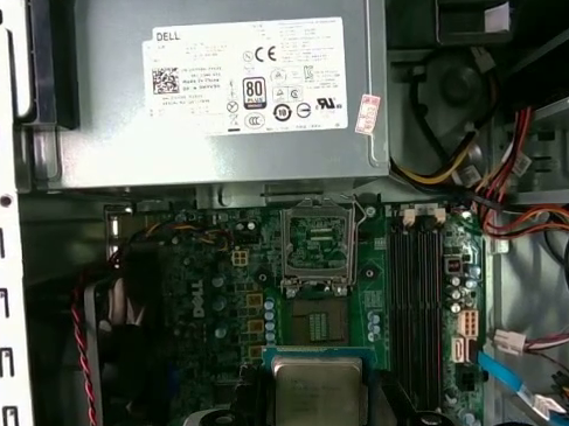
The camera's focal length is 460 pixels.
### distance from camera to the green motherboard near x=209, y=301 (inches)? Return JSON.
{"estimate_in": 12.8}

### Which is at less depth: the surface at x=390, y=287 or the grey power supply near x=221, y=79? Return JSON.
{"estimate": "grey power supply near x=221, y=79"}

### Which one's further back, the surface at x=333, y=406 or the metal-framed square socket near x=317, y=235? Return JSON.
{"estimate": "metal-framed square socket near x=317, y=235"}

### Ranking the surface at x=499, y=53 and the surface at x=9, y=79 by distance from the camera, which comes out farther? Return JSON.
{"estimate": "surface at x=499, y=53"}

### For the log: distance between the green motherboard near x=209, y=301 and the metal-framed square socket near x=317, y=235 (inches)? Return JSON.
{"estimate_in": 3.5}

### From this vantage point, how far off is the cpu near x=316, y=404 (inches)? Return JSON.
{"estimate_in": 5.9}

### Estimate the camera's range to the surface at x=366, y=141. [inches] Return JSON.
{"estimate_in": 7.2}

